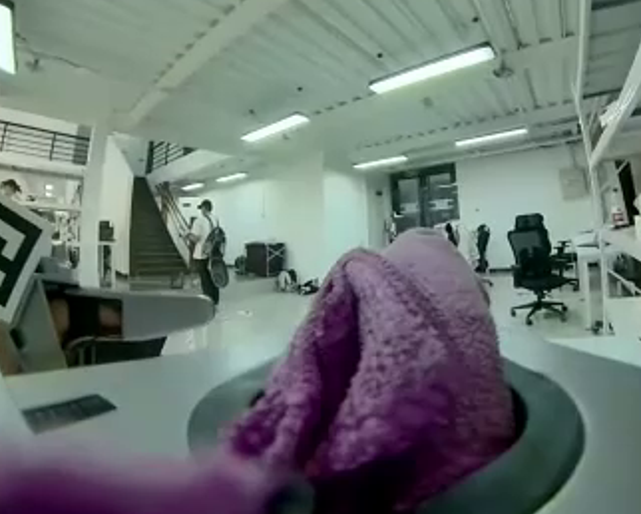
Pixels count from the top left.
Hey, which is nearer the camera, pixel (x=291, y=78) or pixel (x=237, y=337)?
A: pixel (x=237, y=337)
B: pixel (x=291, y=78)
B

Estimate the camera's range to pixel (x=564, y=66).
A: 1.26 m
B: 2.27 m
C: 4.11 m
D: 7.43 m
B

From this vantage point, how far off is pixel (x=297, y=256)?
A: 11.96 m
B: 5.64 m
B

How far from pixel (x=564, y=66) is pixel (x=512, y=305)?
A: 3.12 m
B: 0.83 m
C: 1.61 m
A

